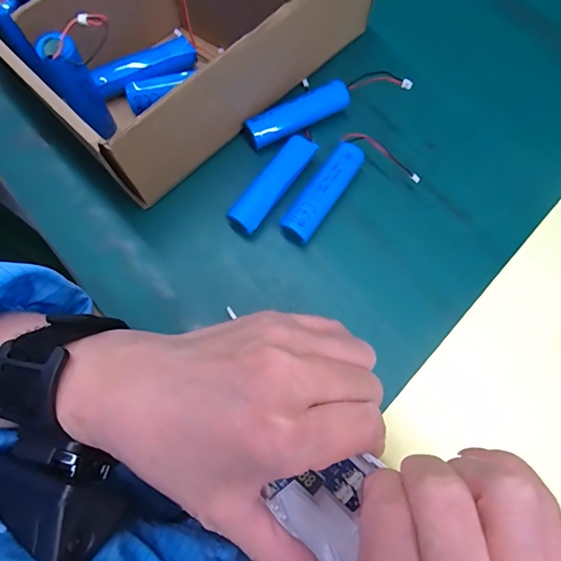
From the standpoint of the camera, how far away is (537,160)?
0.922 feet

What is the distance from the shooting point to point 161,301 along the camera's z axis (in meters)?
0.25

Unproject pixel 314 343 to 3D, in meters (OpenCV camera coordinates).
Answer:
(0.014, 0.026, 0.178)

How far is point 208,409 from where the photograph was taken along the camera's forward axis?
0.16 metres

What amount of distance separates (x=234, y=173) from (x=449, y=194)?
136 millimetres

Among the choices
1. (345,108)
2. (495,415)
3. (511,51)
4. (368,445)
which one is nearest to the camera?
(368,445)

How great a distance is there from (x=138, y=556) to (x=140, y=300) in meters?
0.13

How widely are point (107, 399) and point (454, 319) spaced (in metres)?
0.19

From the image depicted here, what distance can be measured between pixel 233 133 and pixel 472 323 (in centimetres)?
18.4

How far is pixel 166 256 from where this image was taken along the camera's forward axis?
25.9 centimetres

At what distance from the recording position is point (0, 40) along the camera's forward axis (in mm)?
214

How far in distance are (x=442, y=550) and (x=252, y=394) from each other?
0.07m

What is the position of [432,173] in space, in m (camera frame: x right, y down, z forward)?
(0.096, -0.068, 0.273)

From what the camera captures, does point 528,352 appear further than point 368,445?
Yes

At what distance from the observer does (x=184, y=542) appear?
0.22 m

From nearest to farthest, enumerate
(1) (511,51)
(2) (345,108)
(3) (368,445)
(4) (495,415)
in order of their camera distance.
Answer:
(3) (368,445)
(4) (495,415)
(2) (345,108)
(1) (511,51)

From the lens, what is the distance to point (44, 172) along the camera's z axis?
0.27 meters

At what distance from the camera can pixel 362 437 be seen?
0.536ft

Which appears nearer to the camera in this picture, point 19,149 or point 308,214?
point 308,214

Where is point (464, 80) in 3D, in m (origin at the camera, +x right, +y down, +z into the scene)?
(0.128, -0.140, 0.300)

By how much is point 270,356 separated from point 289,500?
0.08 metres

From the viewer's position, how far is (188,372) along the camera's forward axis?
0.556ft

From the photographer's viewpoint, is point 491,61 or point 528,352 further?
point 491,61
